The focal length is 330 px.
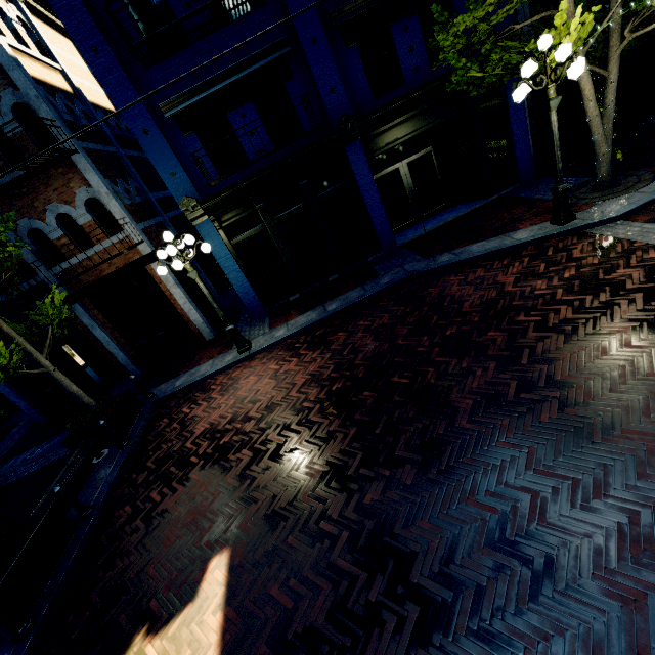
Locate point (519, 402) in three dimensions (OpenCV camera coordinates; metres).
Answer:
(2.63, 1.03, 4.49)

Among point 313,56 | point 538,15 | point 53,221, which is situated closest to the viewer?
point 538,15

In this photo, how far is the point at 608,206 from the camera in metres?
7.43

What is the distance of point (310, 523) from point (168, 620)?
81.9 inches

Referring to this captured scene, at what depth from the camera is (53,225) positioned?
9617 mm

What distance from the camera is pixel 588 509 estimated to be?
10.5ft

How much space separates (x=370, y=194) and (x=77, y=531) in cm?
1076

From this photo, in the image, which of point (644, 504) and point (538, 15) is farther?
point (538, 15)

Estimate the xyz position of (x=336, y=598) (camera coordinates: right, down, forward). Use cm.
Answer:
(9, 290, 351)

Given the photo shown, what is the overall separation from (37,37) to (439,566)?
53.7 ft

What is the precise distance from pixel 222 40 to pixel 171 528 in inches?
435

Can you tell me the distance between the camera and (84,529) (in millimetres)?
5988

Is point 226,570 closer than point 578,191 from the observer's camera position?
Yes

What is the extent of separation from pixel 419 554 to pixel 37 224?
12441 mm

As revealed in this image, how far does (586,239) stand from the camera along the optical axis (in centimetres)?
696

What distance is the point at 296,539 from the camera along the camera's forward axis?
13.9 feet

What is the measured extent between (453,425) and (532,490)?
1237 millimetres

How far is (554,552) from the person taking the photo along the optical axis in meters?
3.06

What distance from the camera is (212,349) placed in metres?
10.8

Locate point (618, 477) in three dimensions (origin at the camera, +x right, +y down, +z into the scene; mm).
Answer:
(2954, 1521, 3322)

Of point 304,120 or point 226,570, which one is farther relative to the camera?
point 304,120

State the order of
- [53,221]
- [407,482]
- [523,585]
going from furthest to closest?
[53,221]
[407,482]
[523,585]

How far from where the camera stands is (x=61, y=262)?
10.2m
